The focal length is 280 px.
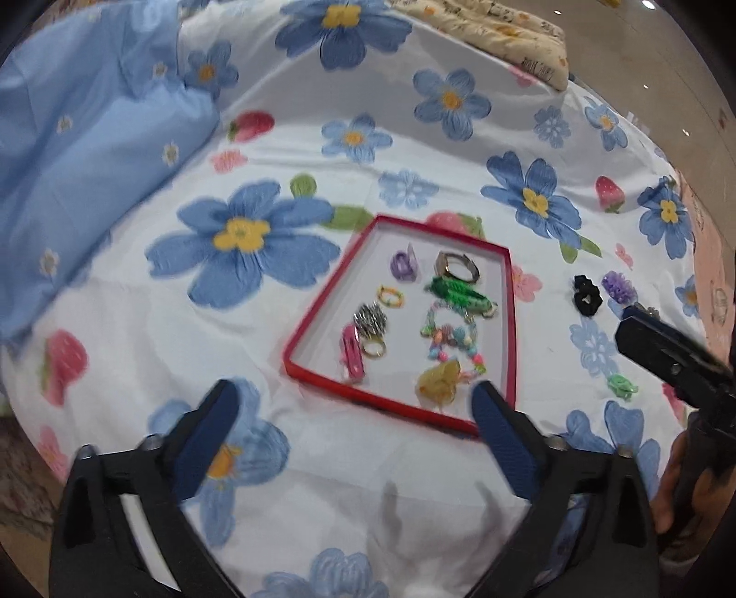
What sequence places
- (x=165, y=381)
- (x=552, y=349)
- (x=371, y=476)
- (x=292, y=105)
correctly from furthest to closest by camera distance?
(x=292, y=105) > (x=552, y=349) > (x=165, y=381) > (x=371, y=476)

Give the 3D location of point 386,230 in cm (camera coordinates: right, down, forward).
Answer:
(4.9, -11.3, 43.4)

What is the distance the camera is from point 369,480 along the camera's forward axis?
16.8 centimetres

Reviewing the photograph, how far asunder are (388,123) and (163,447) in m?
0.634

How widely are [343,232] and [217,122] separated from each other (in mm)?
465

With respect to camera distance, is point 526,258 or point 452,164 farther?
point 452,164

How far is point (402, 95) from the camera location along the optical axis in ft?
1.530

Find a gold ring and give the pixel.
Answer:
[374,348]

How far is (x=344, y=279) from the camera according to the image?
0.347m

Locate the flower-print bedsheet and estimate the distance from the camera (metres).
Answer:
(285, 120), 0.528 metres

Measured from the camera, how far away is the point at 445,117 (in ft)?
1.586

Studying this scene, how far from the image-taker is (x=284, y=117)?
52.3 cm

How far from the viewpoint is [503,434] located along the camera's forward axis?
8.0 centimetres

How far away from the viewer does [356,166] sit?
505 mm

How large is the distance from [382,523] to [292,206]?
0.433 m

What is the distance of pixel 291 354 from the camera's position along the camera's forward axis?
0.848ft

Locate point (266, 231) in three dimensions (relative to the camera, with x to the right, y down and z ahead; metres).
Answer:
(-0.128, -0.103, 0.390)

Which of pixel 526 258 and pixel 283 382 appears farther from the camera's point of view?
pixel 526 258

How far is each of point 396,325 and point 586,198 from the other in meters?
0.666
